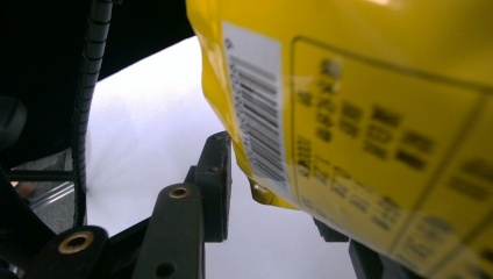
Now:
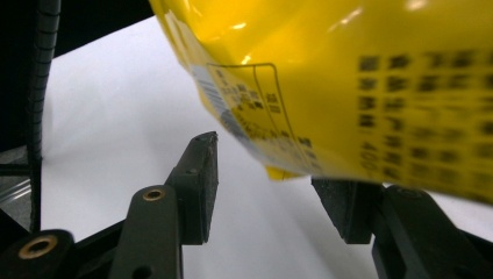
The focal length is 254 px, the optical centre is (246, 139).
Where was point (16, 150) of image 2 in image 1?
[51, 157]
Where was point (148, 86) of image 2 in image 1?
[177, 113]
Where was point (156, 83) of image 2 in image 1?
[185, 110]
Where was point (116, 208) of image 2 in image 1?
hidden
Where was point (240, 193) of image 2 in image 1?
[265, 223]
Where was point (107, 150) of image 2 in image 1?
[143, 176]
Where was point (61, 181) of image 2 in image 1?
[103, 205]
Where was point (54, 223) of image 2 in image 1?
hidden
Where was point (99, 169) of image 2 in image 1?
[136, 194]
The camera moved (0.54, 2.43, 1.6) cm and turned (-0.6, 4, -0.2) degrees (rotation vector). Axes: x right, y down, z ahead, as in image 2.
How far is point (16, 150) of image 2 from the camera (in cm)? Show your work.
Match in image 1: (51, 157)
Lens distortion: small
Without the rotation = (51, 157) rotated by (0.6, -4, 0.2) degrees = (21, 155)
Disparity in x = 21 - 16 = 5 px, too small to triangulate
Depth ~ 114.1 cm
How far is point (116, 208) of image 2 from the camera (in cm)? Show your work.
Match in image 1: hidden, so can't triangulate
Depth ~ 18.6 cm
